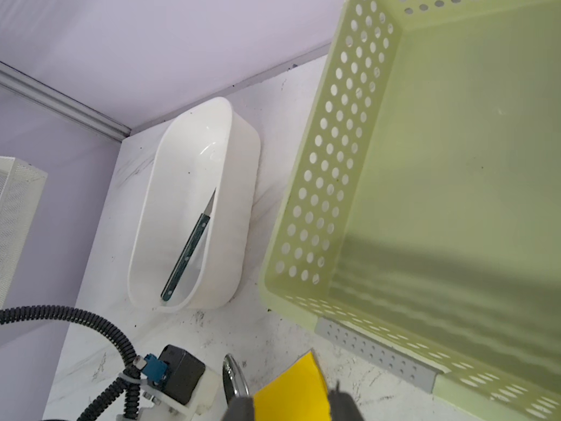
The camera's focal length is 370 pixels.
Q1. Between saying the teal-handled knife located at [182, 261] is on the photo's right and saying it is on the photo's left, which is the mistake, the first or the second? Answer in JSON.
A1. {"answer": "the first"}

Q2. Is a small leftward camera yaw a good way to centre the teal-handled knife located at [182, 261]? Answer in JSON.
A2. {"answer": "yes"}

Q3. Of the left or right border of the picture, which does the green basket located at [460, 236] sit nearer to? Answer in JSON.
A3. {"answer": "right"}

